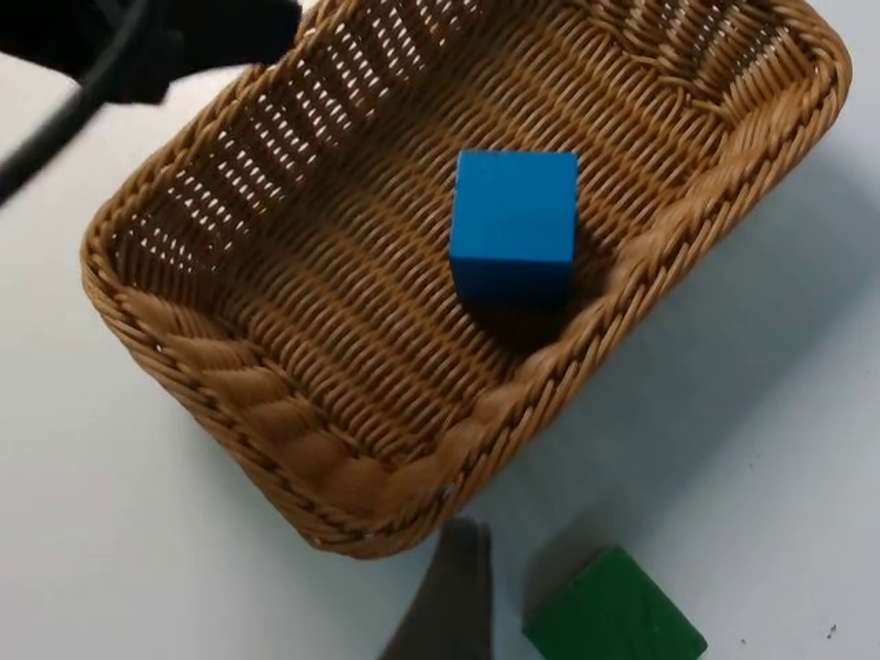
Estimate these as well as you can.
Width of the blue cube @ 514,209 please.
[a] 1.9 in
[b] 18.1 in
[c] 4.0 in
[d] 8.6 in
[a]
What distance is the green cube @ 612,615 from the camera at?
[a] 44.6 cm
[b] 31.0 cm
[b]
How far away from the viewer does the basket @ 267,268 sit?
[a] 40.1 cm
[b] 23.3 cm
[a]
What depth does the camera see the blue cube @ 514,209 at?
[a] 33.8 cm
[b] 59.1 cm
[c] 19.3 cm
[a]
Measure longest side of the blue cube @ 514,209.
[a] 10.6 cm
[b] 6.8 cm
[b]
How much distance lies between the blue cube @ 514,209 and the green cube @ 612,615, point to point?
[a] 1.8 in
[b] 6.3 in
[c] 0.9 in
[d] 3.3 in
[b]
